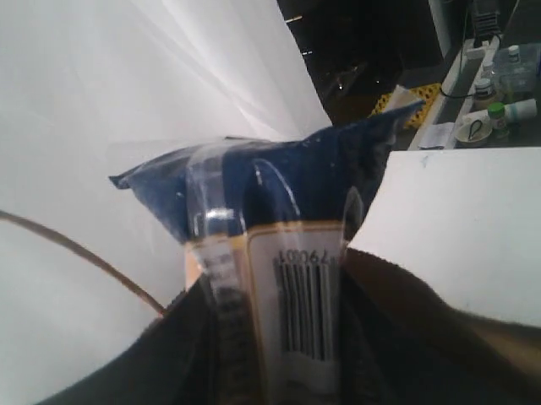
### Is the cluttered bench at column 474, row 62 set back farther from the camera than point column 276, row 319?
Yep

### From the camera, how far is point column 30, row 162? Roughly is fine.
43 cm

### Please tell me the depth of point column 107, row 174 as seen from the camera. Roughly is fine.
49 cm

